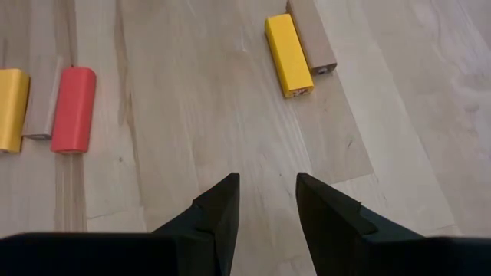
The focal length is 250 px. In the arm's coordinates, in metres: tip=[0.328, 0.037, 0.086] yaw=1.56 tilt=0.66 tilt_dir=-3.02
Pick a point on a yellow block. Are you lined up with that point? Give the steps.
Yellow block: pixel (292, 68)
Going straight down, the gripper lands at: (271, 197)
Offset right in the image ≈ 0.020 m
Offset up in the image ≈ 0.105 m
Image right, in the arm's axes = (cos(yaw), sin(yaw)) = (cos(1.56), sin(1.56)) = (0.011, 1.000)
Image up, in the arm's axes = (-sin(yaw), cos(yaw)) = (-1.000, 0.011)
Move = offset right * image right + offset up * image up = 0.020 * (0.011, 1.000) + 0.105 * (-1.000, 0.011) = (-0.105, 0.021) m
Target = tip + move = (0.328, 0.037) + (-0.105, 0.021) = (0.223, 0.058) m
Length of the move = sqrt((-0.105)^2 + 0.021^2) = 0.107 m
Lined up (within 0.02 m)? 0.107 >= 0.02, so no
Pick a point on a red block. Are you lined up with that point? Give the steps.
Red block: pixel (77, 84)
Going straight down, the gripper lands at: (271, 197)
Offset right in the image ≈ -0.164 m
Offset up in the image ≈ 0.091 m
Image right, in the arm's axes = (cos(yaw), sin(yaw)) = (cos(1.56), sin(1.56)) = (0.011, 1.000)
Image up, in the arm's axes = (-sin(yaw), cos(yaw)) = (-1.000, 0.011)
Move = offset right * image right + offset up * image up = -0.164 * (0.011, 1.000) + 0.091 * (-1.000, 0.011) = (-0.093, -0.163) m
Target = tip + move = (0.328, 0.037) + (-0.093, -0.163) = (0.235, -0.126) m
Length of the move = sqrt((-0.093)^2 + (-0.163)^2) = 0.188 m
Lined up (within 0.02 m)? 0.188 >= 0.02, so no
